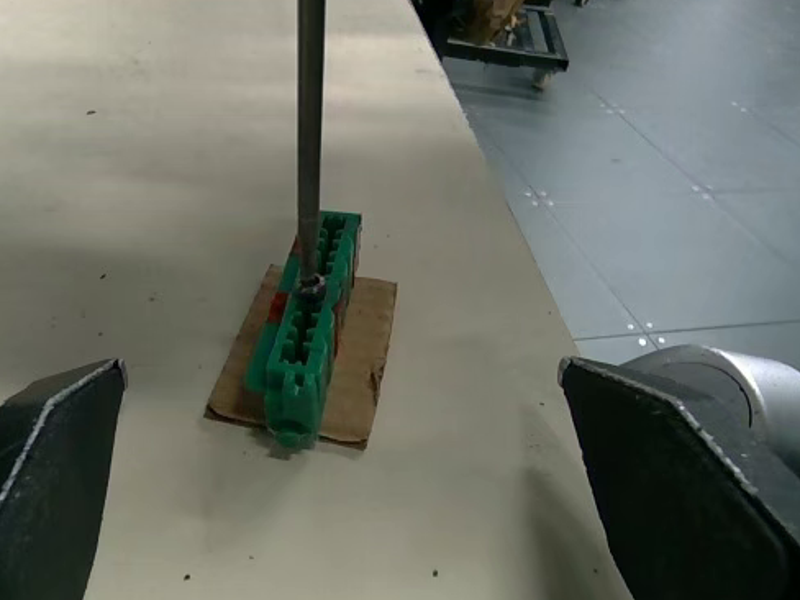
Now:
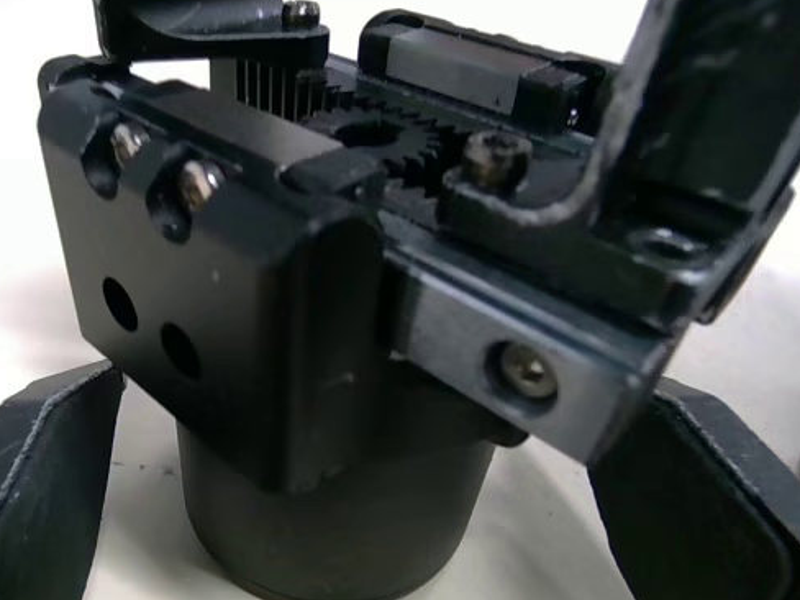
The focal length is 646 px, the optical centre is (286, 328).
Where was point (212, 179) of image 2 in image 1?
out of view
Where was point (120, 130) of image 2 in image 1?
out of view
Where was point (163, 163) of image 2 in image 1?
out of view
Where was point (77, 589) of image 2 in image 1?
on the gripper
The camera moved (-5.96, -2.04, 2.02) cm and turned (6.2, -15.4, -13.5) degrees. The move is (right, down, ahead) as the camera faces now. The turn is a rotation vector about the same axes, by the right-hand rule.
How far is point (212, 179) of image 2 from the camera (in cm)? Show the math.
Match in image 1: out of view, so can't triangulate
Estimated depth ≈ 5.8 cm
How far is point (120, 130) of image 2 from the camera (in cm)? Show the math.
Match in image 1: out of view, so can't triangulate
Estimated depth ≈ 6.5 cm
